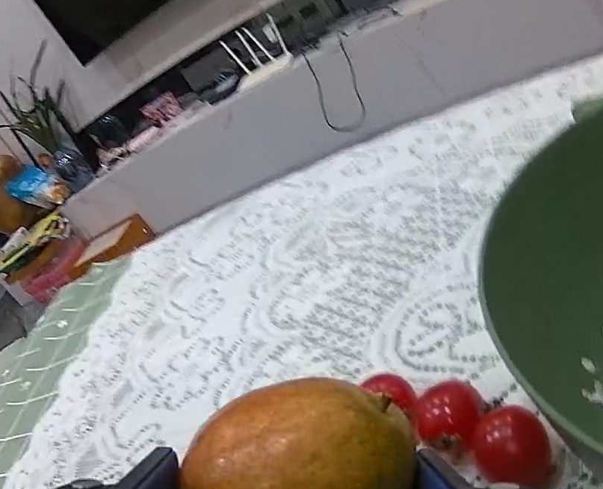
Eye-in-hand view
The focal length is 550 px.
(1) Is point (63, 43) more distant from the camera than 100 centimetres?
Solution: Yep.
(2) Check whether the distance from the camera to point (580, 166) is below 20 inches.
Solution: Yep.
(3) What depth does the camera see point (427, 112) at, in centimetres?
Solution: The camera is 168 centimetres from point (427, 112).
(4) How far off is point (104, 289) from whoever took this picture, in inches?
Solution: Roughly 25 inches.
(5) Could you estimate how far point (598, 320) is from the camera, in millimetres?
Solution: That's 211 millimetres.
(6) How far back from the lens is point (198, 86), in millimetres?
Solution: Roughly 2062 millimetres.
